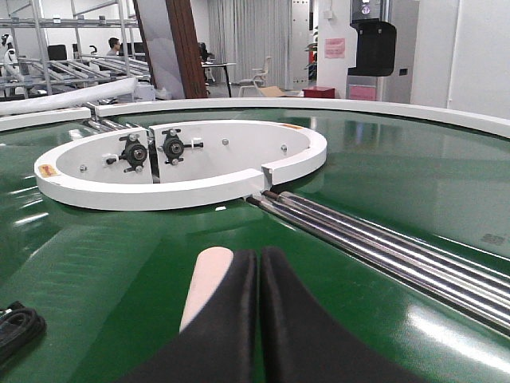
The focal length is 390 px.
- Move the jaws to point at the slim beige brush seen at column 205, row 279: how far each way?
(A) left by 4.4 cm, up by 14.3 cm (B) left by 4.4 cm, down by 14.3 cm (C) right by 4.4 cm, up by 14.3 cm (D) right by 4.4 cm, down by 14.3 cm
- (B) left by 4.4 cm, down by 14.3 cm
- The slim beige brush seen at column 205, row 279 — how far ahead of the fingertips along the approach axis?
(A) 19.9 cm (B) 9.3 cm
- (A) 19.9 cm
